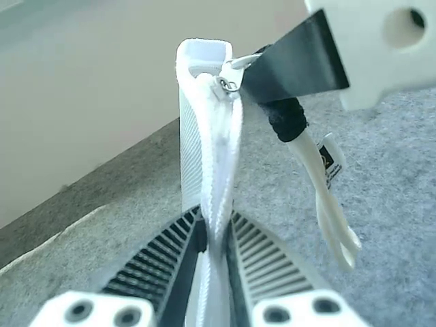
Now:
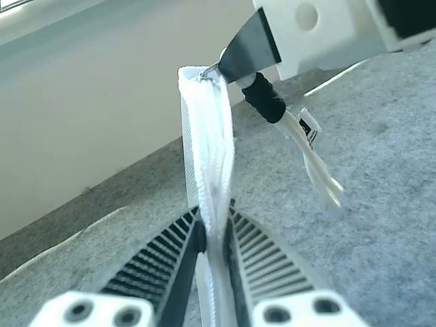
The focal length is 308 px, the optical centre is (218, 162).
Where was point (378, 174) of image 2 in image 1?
[370, 164]
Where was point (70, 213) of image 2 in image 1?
[46, 214]
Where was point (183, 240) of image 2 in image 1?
on the gripper
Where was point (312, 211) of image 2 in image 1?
[302, 207]
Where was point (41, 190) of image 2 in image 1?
[13, 191]
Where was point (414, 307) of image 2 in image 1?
[412, 311]
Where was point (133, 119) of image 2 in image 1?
[110, 111]
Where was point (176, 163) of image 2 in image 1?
[158, 157]
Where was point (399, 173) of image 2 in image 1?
[392, 163]
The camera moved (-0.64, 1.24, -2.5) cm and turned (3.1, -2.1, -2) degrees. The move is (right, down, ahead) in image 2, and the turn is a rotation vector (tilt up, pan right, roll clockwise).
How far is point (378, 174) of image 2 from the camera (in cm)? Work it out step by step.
Match in image 1: (370, 164)
Lens distortion: small
Without the rotation = (370, 164) rotated by (-3.1, 2.1, 2) degrees = (384, 187)
Disparity in y = 187 − 174 = 13 px
Pixels from centre = 187 − 162 = 25 px
Depth = (focal length × move down − pixels from centre × move ahead) / disparity = (308 × 1.24 − 25 × (-2.5)) / 13 = (381.92 − (-62.5)) / 13 = 444.42 / 13 = 34.2 cm
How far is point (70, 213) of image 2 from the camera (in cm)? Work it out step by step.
Match in image 1: (46, 214)
Lens distortion: small
Without the rotation = (46, 214) rotated by (-3.1, 2.1, 2) degrees = (57, 224)
Disparity in x = 57 − 70 = -13 px
Pixels from centre = 57 − 218 = -161 px
Depth = (focal length × move right − pixels from centre × move ahead) / disparity = (308 × (-0.64) − (-161) × (-2.5)) / (-13) = (-197.12 − 402.5) / (-13) = -599.62 / (-13) = 46.1 cm
